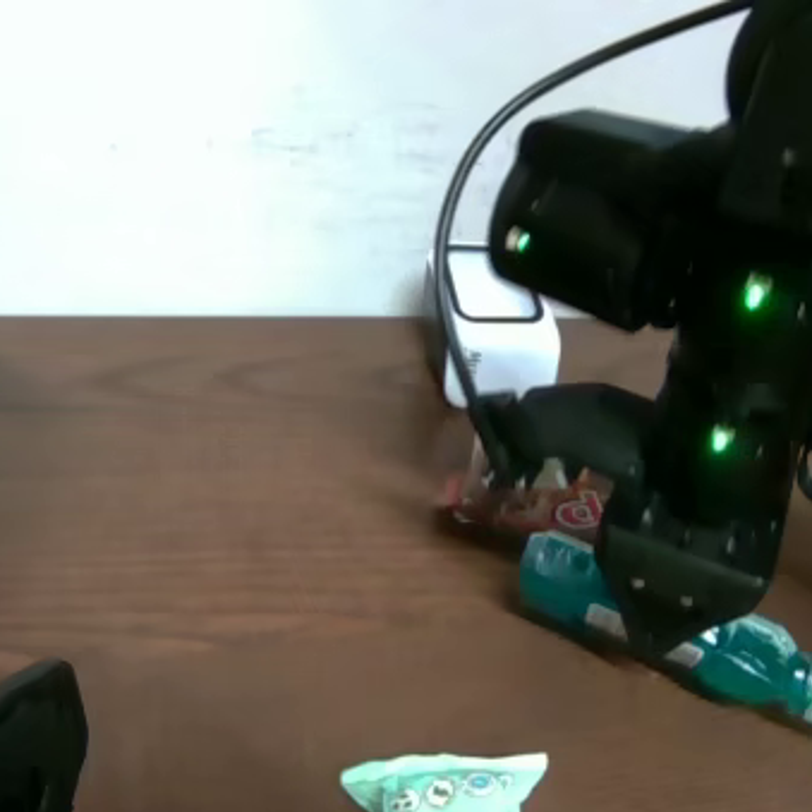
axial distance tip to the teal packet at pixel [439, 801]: 13.7 centimeters
